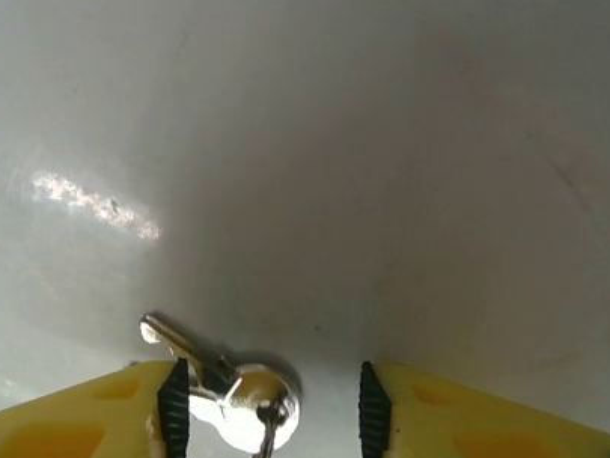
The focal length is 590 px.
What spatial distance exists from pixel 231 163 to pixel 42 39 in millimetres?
34

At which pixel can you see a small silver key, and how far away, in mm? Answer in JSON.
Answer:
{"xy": [225, 390], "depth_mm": 103}

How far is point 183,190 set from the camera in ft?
0.30

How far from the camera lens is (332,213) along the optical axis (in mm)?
89

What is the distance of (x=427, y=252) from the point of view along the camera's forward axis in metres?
0.09

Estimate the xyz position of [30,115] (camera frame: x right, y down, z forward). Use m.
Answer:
(-0.043, -0.018, 0.089)

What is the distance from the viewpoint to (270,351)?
10.0 centimetres

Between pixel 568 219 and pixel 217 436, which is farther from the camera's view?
pixel 217 436

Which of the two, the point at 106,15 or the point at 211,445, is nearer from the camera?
the point at 106,15

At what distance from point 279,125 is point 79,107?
0.103 feet

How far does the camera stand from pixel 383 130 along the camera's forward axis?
0.08m

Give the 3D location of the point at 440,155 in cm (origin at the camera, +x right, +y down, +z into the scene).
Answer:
(1.9, -1.0, 8.3)

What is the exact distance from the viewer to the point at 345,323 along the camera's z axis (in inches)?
3.77

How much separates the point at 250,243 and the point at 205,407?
3.3 centimetres

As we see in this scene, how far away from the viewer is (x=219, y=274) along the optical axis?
9.5 centimetres

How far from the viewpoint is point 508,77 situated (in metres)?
0.08

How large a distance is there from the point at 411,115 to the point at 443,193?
0.01 m

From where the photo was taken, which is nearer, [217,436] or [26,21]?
[26,21]
